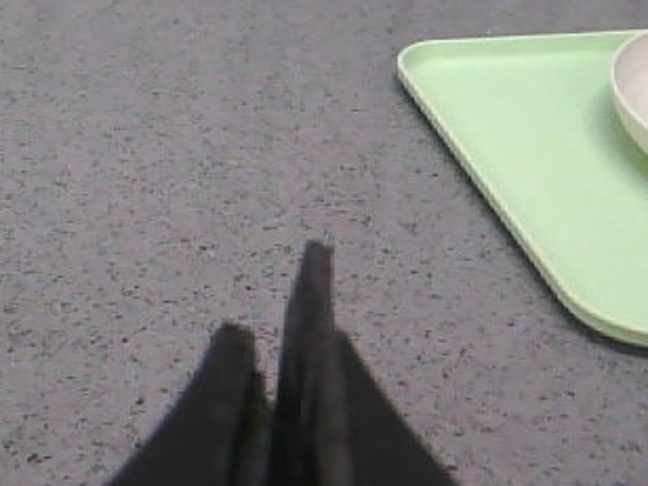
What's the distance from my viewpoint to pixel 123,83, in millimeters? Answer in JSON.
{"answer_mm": 565}

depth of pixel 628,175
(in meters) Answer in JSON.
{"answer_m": 0.515}

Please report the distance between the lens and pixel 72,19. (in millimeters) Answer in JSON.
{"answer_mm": 630}

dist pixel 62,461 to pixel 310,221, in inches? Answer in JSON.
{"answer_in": 6.6}

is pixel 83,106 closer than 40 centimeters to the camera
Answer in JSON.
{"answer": false}

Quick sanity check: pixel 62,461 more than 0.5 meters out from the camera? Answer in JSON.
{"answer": false}

